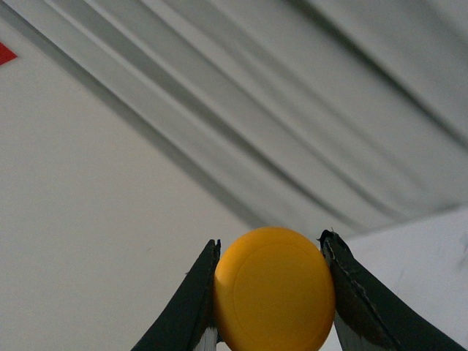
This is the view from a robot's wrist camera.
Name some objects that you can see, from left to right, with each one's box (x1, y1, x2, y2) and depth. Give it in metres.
- red object: [0, 42, 18, 65], 0.851 m
- white curtain: [0, 0, 468, 234], 0.546 m

